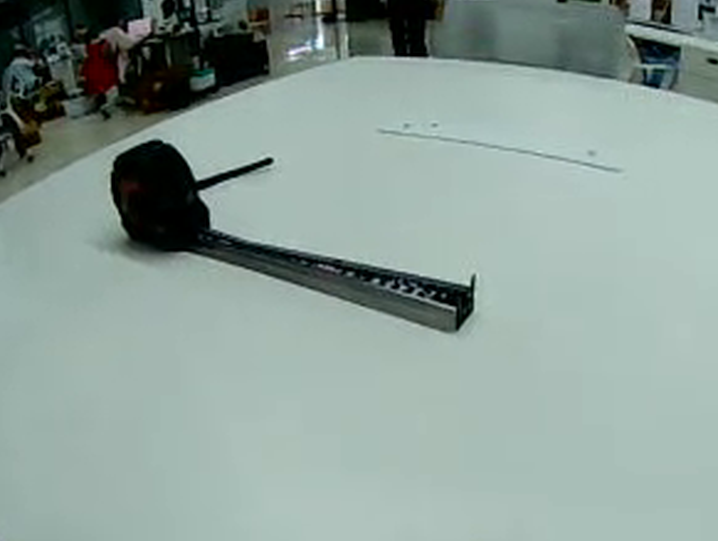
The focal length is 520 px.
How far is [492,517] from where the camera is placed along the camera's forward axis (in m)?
0.19

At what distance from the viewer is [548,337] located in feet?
0.93

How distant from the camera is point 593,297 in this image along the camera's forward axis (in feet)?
1.03

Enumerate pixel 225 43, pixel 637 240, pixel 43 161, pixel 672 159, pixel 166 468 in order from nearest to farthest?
pixel 166 468 < pixel 637 240 < pixel 672 159 < pixel 43 161 < pixel 225 43

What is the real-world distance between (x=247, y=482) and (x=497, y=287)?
199mm

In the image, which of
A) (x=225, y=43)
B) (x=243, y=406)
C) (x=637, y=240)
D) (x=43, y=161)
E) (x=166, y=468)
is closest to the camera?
(x=166, y=468)

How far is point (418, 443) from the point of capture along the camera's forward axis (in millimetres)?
228

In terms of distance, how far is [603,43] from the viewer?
1.00 metres

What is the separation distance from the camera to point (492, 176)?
495 mm

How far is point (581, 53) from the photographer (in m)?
1.03

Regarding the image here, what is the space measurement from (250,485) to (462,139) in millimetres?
493

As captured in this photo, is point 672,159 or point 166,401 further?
point 672,159

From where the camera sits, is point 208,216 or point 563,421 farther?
point 208,216

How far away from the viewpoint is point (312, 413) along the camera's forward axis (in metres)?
0.25

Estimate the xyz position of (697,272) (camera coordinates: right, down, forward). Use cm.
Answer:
(25.0, -0.5, 33.1)

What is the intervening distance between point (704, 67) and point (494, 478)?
3113 millimetres

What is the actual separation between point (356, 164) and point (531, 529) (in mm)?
429

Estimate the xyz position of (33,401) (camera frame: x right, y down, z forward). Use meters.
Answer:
(-0.205, 0.075, 0.273)

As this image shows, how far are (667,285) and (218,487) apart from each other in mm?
312

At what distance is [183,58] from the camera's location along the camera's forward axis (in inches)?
178.87

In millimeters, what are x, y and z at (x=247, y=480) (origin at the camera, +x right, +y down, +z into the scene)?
(-51, 93, 218)

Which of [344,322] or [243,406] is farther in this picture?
[344,322]

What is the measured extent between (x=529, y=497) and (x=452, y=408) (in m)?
0.06
